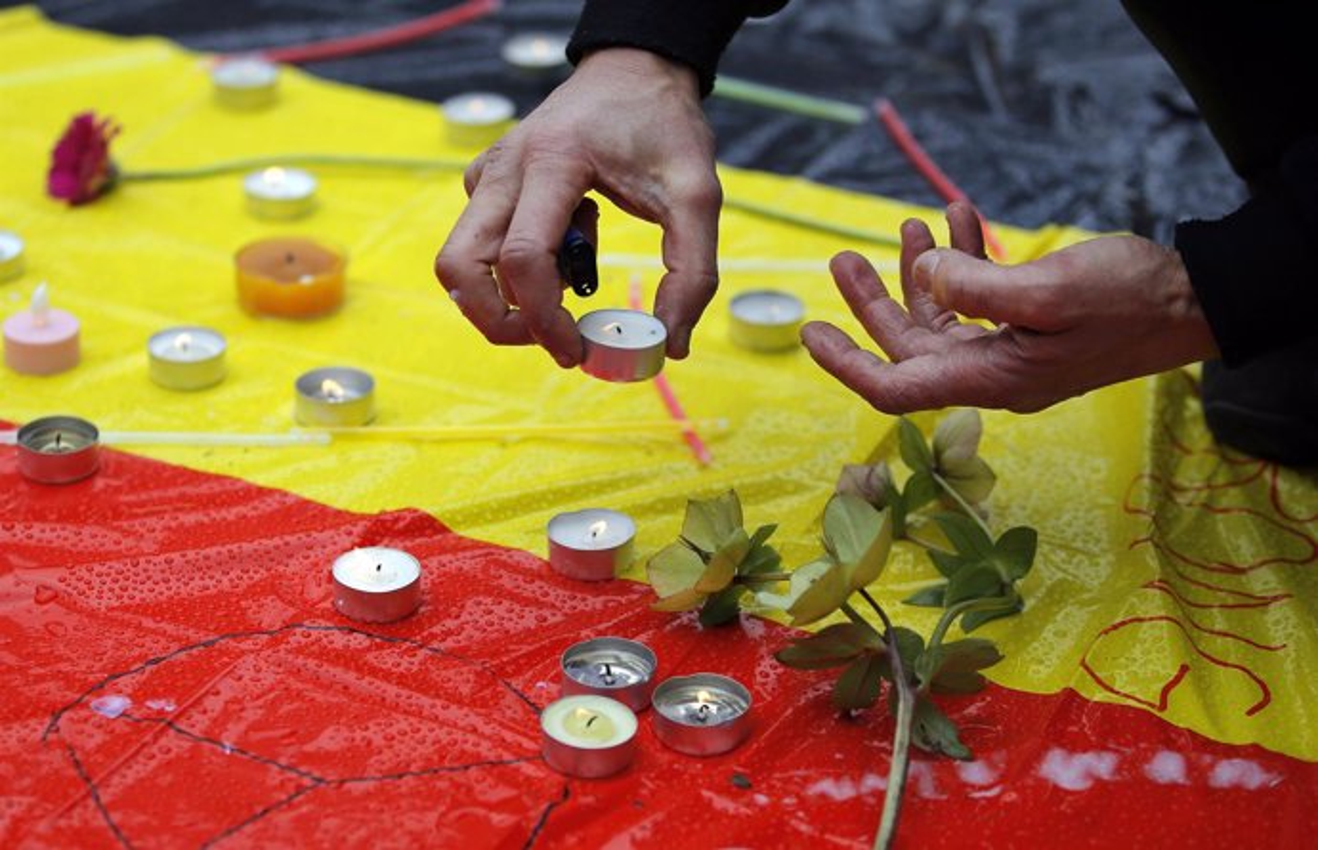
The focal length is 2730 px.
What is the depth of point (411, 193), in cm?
159.6
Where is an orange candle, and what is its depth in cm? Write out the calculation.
Position in the image: (289, 277)
Opposite edges: (237, 274), (342, 281)
Size in the image = sqrt((342 - 237)^2 + (281 - 274)^2) = 105 px
Real size ≈ 5.6 cm
Distance from the camera = focal length * real size / size in the image = 2730 * 5.6 / 105 = 145.6 cm
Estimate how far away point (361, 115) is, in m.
1.710
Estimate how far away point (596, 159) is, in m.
1.187
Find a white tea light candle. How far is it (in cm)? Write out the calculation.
Position in the image: (589, 736)
Opposite edges: (541, 730), (635, 742)
Size in the image = sqrt((635 - 541)^2 + (742 - 730)^2) = 95 px
Real size ≈ 3.8 cm
Distance from the camera = focal length * real size / size in the image = 2730 * 3.8 / 95 = 109.2 cm
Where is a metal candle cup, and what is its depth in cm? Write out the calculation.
Position in the image: (701, 713)
Opposite edges: (656, 711), (749, 715)
Size in the image = sqrt((749 - 656)^2 + (715 - 711)^2) = 93 px
Real size ≈ 3.8 cm
Distance from the camera = focal length * real size / size in the image = 2730 * 3.8 / 93 = 111.5 cm
